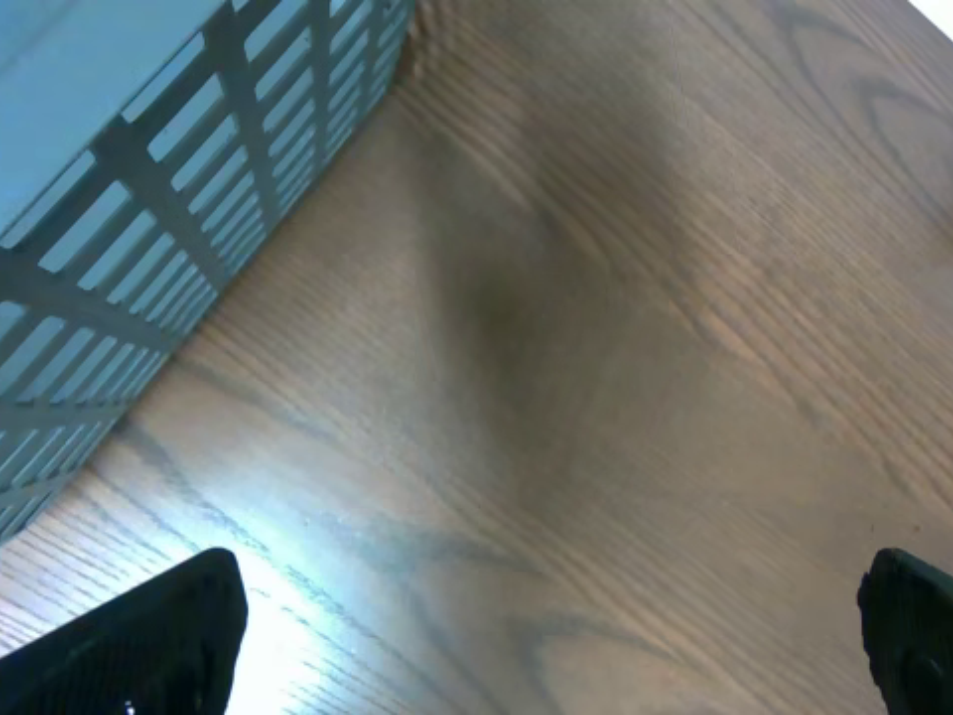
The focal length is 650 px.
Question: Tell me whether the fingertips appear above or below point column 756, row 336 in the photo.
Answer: below

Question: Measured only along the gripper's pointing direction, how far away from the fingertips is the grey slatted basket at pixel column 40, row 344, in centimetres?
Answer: ~9.4 centimetres

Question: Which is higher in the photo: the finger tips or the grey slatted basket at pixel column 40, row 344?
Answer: the grey slatted basket at pixel column 40, row 344

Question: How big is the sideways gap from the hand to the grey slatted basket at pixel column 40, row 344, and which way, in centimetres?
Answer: 14.4 centimetres to the left

